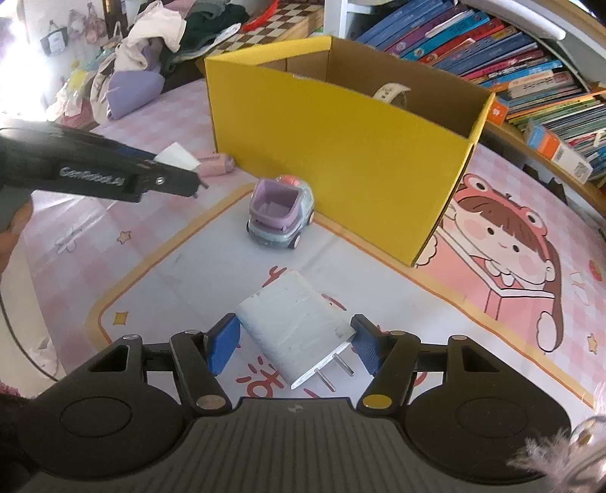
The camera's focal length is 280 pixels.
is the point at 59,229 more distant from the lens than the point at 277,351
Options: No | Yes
Yes
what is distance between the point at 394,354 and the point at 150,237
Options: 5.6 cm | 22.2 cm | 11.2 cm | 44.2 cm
22.2 cm
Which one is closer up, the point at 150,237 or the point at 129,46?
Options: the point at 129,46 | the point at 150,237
the point at 150,237
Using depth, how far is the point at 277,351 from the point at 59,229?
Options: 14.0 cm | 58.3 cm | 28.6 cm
28.6 cm
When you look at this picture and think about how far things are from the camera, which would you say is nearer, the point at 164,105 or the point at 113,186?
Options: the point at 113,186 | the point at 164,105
the point at 113,186
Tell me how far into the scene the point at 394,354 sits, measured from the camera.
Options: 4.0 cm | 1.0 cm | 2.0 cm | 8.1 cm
8.1 cm
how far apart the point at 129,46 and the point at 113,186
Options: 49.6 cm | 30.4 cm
49.6 cm
